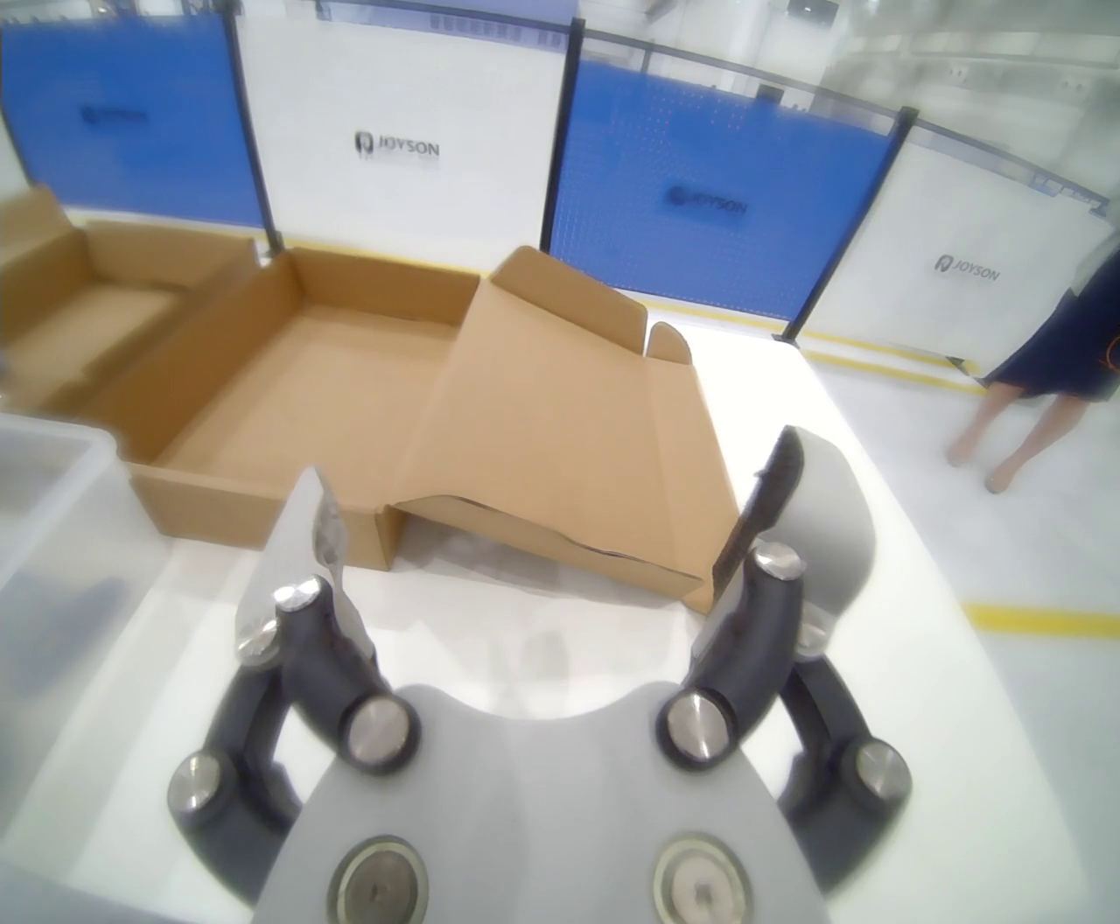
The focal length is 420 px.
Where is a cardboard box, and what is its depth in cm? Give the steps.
Pixel: (514, 409)
Edge pixels: (134, 365), (716, 443)
Size in pixels = √((716 − 134)² + (443 − 365)²) = 587 px
Physical size ≈ 49.3 cm
Depth = focal length × physical size / size in pixels = 420 × 49.3 / 587 = 35.3 cm
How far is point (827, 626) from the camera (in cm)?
7.4
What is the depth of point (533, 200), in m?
2.066
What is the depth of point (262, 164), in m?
2.022
